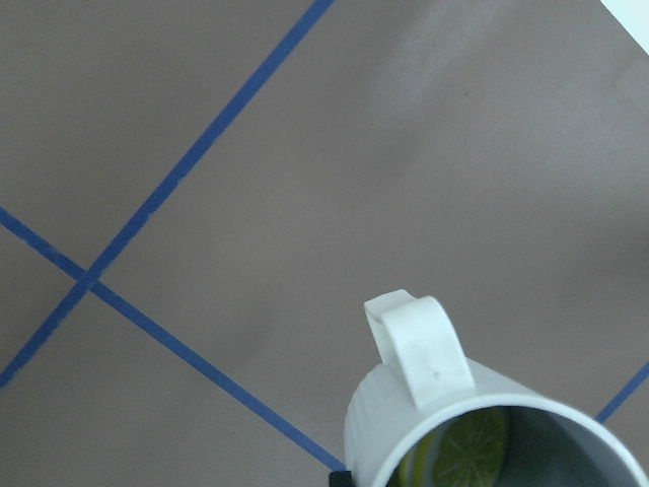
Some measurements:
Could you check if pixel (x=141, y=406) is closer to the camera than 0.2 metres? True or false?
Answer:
false
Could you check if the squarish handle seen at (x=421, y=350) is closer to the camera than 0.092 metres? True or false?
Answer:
false
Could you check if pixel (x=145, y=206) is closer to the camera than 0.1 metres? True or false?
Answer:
false
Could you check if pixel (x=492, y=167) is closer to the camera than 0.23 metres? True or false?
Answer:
false
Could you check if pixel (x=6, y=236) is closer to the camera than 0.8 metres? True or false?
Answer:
true
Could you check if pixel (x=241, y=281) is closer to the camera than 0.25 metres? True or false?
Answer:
false
